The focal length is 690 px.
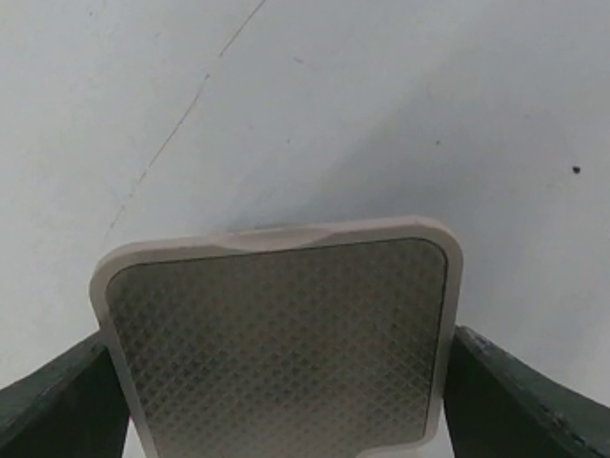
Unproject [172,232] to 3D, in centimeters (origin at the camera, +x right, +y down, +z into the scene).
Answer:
(-4.6, 0.1, 23.7)

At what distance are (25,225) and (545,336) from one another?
0.181 m

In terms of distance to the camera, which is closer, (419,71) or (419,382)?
(419,382)

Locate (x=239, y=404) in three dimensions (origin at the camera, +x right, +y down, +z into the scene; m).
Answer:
(-0.013, 0.035, 0.138)

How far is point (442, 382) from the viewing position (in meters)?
0.140

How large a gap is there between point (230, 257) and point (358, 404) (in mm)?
45

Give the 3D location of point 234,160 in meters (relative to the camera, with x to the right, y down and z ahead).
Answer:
(-0.025, -0.024, 0.242)

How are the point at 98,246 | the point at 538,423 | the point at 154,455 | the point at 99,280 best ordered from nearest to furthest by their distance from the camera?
the point at 538,423, the point at 99,280, the point at 154,455, the point at 98,246

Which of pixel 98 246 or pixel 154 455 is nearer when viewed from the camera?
pixel 154 455

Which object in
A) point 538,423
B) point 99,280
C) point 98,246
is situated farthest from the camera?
point 98,246

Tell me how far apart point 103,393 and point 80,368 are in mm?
12

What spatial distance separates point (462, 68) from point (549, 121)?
0.116 feet

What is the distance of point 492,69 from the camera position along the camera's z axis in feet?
0.809

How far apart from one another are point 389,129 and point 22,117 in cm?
13.0

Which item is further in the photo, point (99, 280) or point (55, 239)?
point (55, 239)

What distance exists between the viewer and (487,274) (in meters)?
0.234

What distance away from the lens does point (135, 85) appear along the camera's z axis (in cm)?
24.6

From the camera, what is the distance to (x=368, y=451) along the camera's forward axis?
0.149 m

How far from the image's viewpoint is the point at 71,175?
0.791 ft

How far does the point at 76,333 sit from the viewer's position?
232mm

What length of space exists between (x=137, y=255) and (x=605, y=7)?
0.680 ft

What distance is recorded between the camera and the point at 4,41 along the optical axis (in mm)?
249

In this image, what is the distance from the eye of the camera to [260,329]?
0.128m
